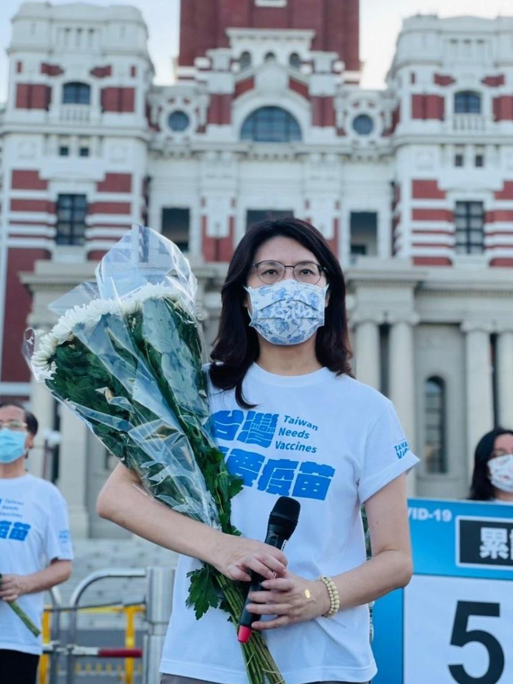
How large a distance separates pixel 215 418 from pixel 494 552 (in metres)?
2.52

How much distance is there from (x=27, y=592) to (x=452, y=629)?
2.19 meters

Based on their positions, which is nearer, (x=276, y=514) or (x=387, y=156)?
(x=276, y=514)

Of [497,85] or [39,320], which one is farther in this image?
[497,85]

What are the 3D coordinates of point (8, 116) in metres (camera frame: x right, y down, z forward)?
(-9.19, -8.36, 35.60)

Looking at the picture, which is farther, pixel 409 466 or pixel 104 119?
pixel 104 119

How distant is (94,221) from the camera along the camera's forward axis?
3532 cm

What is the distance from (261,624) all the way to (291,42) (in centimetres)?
3800

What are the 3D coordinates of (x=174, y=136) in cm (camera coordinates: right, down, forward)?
(-319, -794, 3708)

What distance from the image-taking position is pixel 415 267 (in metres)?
28.0

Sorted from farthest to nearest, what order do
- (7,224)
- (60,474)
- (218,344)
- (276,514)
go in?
(7,224) > (60,474) > (218,344) > (276,514)

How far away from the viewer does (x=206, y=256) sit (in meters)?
35.3

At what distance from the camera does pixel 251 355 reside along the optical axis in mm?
3021

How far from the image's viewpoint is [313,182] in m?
36.3

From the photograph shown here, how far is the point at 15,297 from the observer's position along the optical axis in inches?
1357

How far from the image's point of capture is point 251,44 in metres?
38.2

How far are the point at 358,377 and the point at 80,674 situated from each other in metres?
16.3

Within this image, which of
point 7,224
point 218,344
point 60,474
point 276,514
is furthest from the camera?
point 7,224

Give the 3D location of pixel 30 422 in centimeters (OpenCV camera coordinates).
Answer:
(-132, 47, 559)

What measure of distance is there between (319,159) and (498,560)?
107ft

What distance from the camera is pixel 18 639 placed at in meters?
4.81

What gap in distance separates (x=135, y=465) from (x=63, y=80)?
35.4 m

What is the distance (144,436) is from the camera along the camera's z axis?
8.85 feet
